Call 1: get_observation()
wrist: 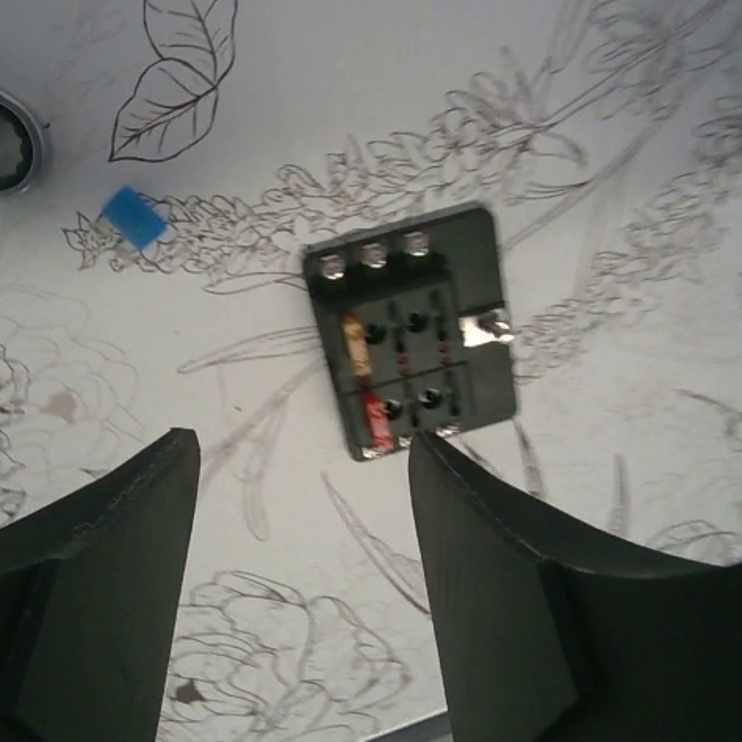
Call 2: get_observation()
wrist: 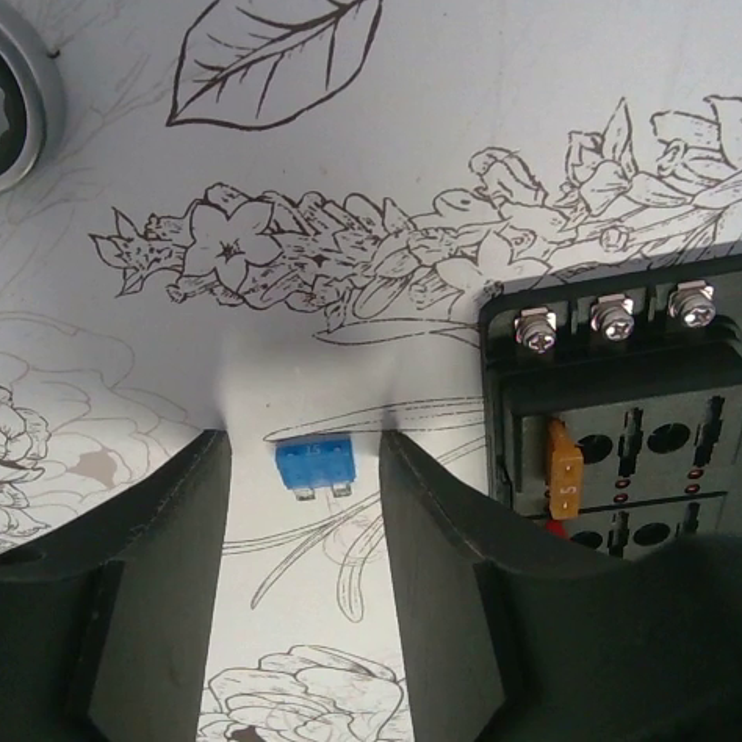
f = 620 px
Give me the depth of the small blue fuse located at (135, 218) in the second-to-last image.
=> 20.3 centimetres
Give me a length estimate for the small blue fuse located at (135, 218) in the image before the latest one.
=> 2.0 centimetres
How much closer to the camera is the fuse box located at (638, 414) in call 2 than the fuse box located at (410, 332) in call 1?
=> 9.1 centimetres
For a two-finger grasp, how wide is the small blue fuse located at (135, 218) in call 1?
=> 1.4 centimetres
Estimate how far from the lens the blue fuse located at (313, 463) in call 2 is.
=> 15.2 centimetres
